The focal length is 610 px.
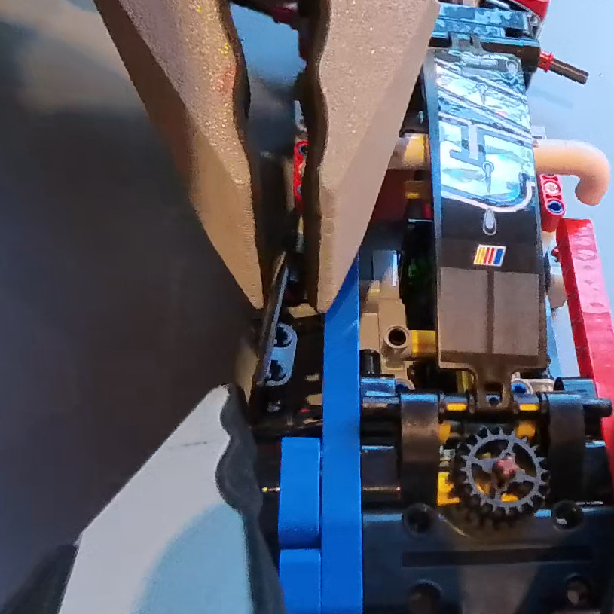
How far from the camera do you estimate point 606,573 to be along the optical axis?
10.6 centimetres

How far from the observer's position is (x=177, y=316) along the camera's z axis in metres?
0.203

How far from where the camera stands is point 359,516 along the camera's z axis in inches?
4.53

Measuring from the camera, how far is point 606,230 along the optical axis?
0.726 ft

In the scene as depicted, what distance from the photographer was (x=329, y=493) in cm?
11.9

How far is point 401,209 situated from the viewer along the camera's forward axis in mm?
167

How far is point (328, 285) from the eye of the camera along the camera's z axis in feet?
0.448
